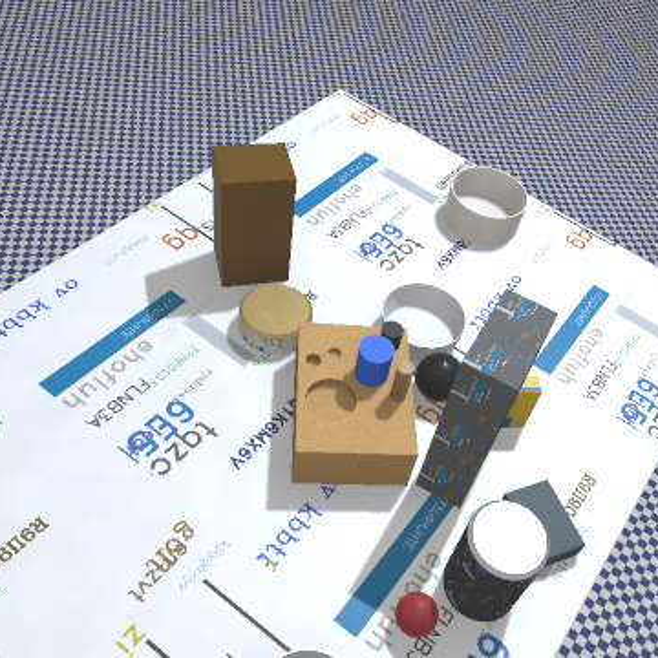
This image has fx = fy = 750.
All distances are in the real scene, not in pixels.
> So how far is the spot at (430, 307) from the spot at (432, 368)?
5.7 in
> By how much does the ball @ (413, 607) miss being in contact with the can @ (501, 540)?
0.8 in
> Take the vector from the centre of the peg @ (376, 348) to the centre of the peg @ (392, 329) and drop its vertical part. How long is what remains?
1.9 in
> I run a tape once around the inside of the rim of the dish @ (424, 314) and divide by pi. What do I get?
4.0 in
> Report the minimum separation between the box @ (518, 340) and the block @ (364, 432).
0.3 in
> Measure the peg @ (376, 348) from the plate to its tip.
1.7 in
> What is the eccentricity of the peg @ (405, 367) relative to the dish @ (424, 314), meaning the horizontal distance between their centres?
5.8 in
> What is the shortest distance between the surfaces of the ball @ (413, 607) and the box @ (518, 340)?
4.3 in
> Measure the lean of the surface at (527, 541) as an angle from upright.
90 degrees
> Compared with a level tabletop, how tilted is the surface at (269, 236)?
90 degrees
